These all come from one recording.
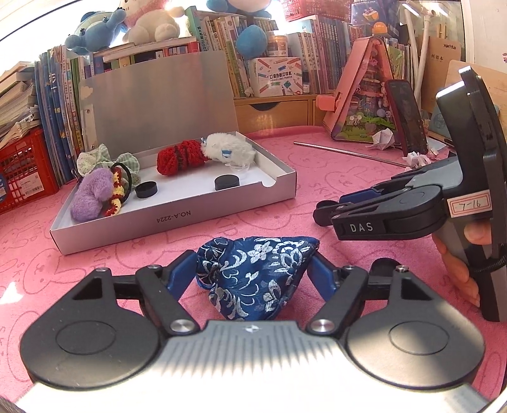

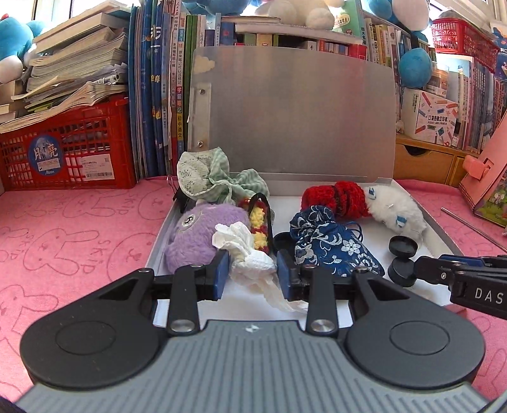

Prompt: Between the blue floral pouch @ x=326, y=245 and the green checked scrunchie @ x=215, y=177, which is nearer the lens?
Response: blue floral pouch

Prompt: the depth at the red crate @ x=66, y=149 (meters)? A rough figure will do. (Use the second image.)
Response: 0.29

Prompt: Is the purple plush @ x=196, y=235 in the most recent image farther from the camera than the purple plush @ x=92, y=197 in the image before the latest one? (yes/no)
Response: no

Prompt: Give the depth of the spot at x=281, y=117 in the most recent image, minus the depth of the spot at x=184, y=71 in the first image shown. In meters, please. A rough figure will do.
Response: -0.09

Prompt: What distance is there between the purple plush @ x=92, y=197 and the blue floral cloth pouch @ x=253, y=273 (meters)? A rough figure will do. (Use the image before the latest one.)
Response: 0.25

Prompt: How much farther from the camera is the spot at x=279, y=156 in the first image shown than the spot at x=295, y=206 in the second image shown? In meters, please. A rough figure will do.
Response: 0.12

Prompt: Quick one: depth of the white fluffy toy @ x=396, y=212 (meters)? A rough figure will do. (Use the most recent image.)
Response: 0.23

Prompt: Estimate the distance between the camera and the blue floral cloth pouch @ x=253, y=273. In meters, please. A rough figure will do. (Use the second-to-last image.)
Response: 0.13

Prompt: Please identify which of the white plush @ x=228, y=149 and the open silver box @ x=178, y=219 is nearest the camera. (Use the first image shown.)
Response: open silver box

